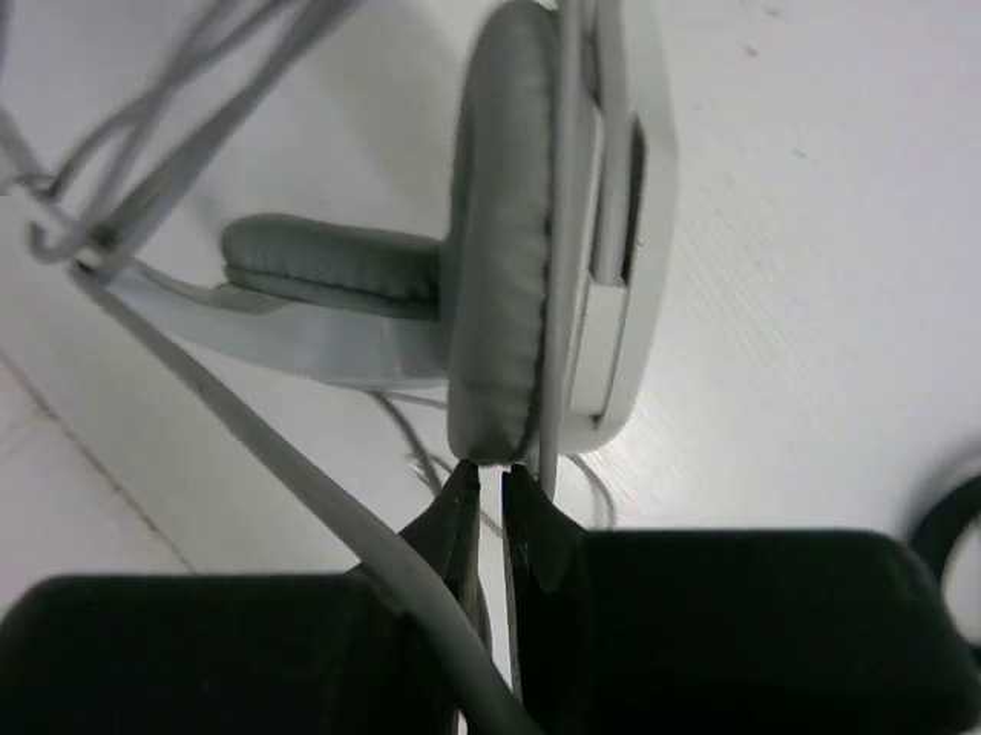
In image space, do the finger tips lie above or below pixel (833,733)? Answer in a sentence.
In the image, the finger tips are above pixel (833,733).

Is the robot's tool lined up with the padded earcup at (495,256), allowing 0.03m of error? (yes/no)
no

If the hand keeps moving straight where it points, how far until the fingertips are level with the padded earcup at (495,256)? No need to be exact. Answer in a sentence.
Counting only the direction the gripper points, the padded earcup at (495,256) is ahead of the jaw tips by 0.03m.

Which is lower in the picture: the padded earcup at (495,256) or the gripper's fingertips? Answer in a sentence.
The gripper's fingertips are lower in the picture.

